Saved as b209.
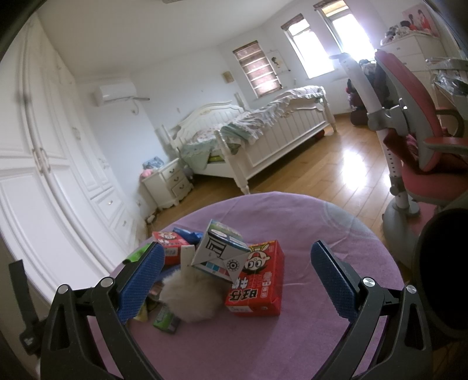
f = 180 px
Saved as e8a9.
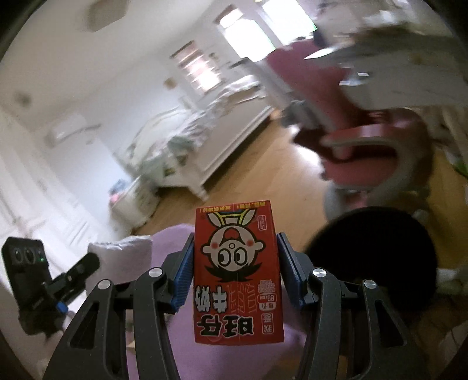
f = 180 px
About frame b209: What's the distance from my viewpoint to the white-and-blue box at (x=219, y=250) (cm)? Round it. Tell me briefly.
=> Roughly 17 cm.
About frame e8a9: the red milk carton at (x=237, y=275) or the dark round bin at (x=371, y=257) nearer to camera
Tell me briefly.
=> The red milk carton is the nearer one.
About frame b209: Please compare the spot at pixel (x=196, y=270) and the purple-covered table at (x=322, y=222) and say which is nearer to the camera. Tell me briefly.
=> The nearer one is the spot at pixel (x=196, y=270).
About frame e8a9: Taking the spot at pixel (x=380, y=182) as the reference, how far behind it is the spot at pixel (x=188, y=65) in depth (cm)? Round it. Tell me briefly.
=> 307 cm, approximately.
